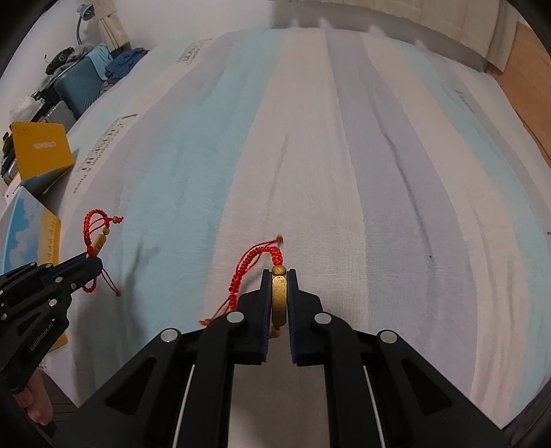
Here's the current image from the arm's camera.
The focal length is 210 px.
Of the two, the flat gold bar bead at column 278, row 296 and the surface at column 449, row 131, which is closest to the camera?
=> The flat gold bar bead at column 278, row 296 is closer.
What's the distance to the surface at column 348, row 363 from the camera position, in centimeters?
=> About 5.0 cm.
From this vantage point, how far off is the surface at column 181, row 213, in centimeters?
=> Looks like 22.1 cm.
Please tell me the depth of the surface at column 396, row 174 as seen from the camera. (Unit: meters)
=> I'd say 0.239 m.
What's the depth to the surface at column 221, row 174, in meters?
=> It's 0.248 m away.
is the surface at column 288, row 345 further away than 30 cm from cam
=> no
